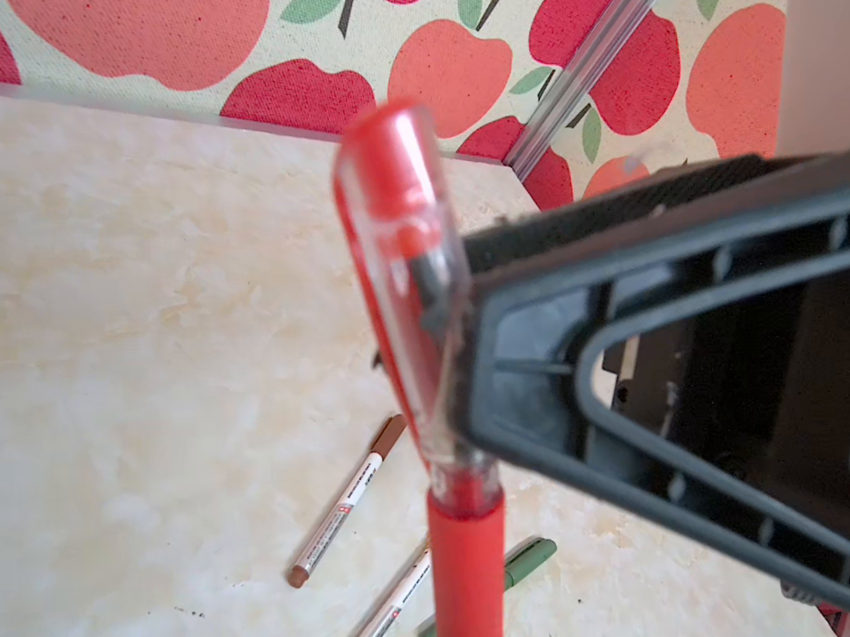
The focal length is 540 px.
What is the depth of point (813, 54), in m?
0.10
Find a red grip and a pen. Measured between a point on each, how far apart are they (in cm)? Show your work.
Red grip: pixel (459, 562), depth: about 8.1 cm
Pen: pixel (298, 578), depth: about 30.3 cm
Offset across the image: about 12.0 cm
Depth offset = 30.3 - 8.1 = 22.2 cm
Straight-line distance = sqrt(offset across the image^2 + depth offset^2) = sqrt(12.0^2 + 22.2^2) = 25.2 cm
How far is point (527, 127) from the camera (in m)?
0.81
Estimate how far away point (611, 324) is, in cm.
5.7
